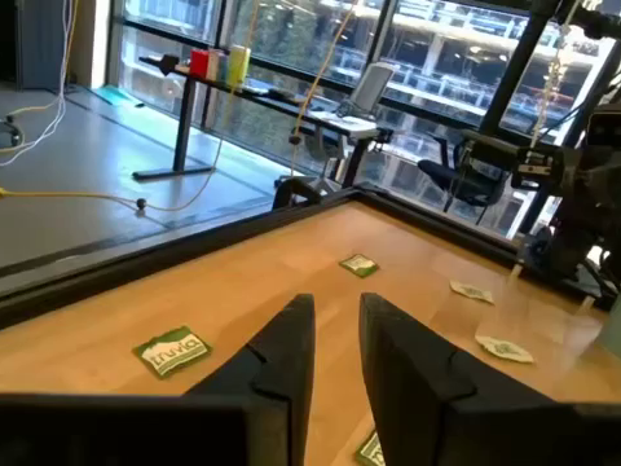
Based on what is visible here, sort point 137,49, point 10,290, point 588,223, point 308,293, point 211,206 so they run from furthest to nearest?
point 137,49
point 211,206
point 588,223
point 308,293
point 10,290

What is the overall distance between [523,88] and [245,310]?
3.075 metres

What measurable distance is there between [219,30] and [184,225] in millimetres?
2189

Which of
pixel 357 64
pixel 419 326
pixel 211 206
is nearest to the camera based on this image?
pixel 419 326

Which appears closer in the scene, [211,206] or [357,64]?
[211,206]

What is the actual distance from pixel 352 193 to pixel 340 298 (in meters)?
0.367

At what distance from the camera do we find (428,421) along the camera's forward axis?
63mm

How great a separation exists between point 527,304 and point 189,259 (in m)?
0.467

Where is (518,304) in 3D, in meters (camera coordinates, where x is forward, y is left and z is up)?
(0.594, -0.287, -0.100)

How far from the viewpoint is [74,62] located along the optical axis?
13.642 feet

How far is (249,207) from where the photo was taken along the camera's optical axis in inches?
112.96

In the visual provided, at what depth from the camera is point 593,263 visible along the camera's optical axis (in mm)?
701

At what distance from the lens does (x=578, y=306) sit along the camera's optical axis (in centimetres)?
65.1

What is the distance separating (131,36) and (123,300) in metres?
4.585

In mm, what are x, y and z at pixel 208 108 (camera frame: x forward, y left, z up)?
(3799, 937, 1143)

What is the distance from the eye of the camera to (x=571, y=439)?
0.117 ft

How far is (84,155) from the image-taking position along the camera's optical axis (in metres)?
2.872

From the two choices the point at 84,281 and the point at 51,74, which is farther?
the point at 51,74

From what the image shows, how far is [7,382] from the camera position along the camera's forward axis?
25.2 centimetres

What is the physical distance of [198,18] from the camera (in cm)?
376.9

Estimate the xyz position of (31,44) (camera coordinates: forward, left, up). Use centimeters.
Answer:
(357.9, 248.8, 167.9)

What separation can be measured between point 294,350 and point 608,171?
538 mm

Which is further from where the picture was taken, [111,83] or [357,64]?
[111,83]
